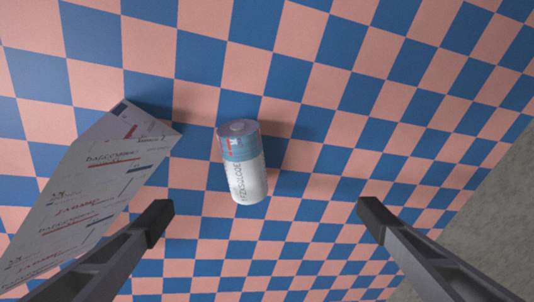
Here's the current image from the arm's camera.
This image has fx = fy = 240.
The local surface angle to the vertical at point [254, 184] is 74 degrees.
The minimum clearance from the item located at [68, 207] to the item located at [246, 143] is 25 mm.
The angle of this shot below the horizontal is 59 degrees.
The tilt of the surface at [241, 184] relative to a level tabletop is 19 degrees.
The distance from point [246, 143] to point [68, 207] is 95 mm.
